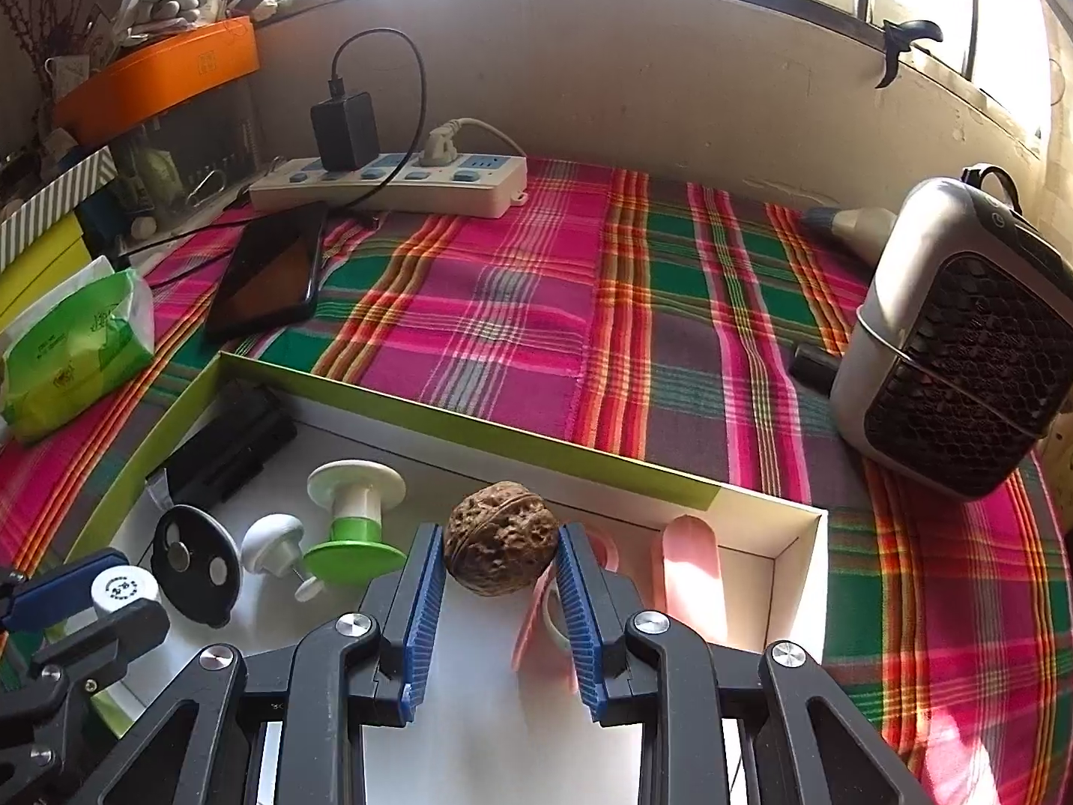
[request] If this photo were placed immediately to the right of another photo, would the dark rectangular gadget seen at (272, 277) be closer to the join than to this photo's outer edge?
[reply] Yes.
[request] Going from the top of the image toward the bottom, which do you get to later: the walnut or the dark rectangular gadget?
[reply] The walnut.
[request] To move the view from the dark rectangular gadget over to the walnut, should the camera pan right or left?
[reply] Right.
